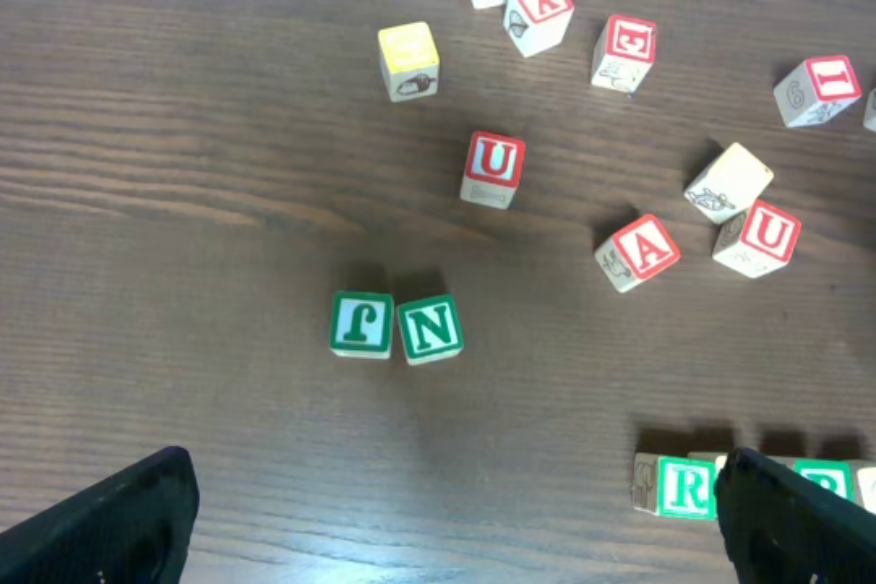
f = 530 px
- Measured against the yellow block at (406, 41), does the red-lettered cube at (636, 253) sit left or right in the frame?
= right
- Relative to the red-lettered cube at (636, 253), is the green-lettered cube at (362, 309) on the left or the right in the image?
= left
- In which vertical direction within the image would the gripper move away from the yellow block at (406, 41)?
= down
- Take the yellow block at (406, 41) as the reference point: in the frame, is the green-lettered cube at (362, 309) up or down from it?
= down
